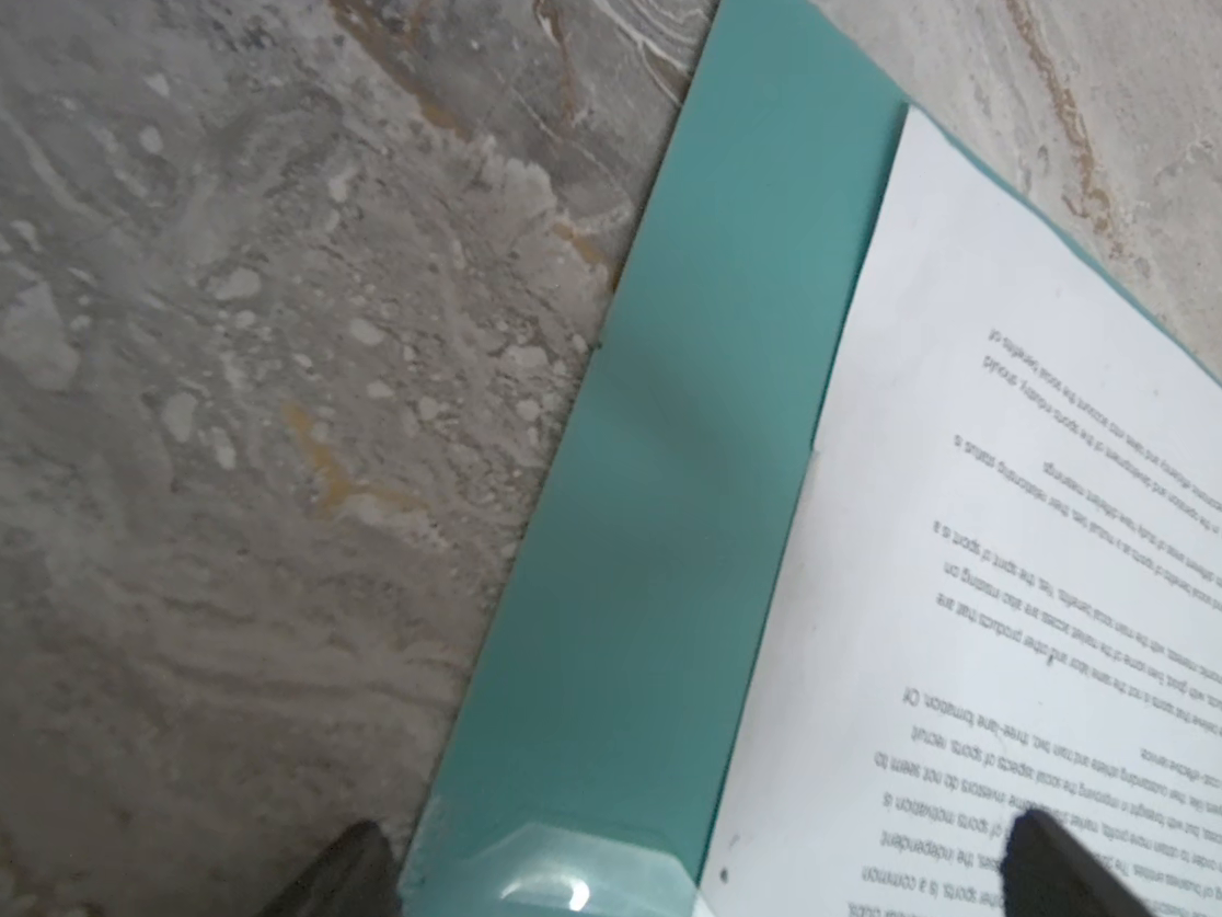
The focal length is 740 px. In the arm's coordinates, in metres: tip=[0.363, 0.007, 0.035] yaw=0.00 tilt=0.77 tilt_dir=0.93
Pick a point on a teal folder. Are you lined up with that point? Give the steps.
Teal folder: at (590, 742)
Going straight down, the gripper lands at: (608, 805)
Gap right in the image ≈ -0.003 m
Gap up in the image ≈ 0.009 m
Image right, in the arm's axes = (cos(yaw), sin(yaw)) = (cos(0.00), sin(0.00)) = (1.000, 0.000)
Image up, in the arm's axes = (-sin(yaw), cos(yaw)) = (0.000, 1.000)
Move = gap right * image right + gap up * image up = -0.003 * (1.000, 0.000) + 0.009 * (0.000, 1.000) = (-0.003, 0.009) m
Goal = tip + move = (0.363, 0.007) + (-0.003, 0.009) = (0.360, 0.016) m
Length of the move = sqrt((-0.003)^2 + 0.009^2) = 0.009 m
Lined up (within 0.02 m)? 0.009 < 0.02, so yes
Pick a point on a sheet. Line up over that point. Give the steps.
Sheet: at (1058, 610)
Going straight down, the gripper lands at: (608, 805)
Gap right in the image ≈ 0.115 m
Gap up in the image ≈ 0.022 m
Image right, in the arm's axes = (cos(yaw), sin(yaw)) = (cos(0.00), sin(0.00)) = (1.000, 0.000)
Image up, in the arm's axes = (-sin(yaw), cos(yaw)) = (0.000, 1.000)
Move = gap right * image right + gap up * image up = 0.115 * (1.000, 0.000) + 0.022 * (0.000, 1.000) = (0.115, 0.022) m
Goal = tip + move = (0.363, 0.007) + (0.115, 0.022) = (0.478, 0.029) m
Length of the move = sqrt(0.115^2 + 0.022^2) = 0.117 m
Lined up before moving (within 0.02 m)? 0.117 >= 0.02, so no
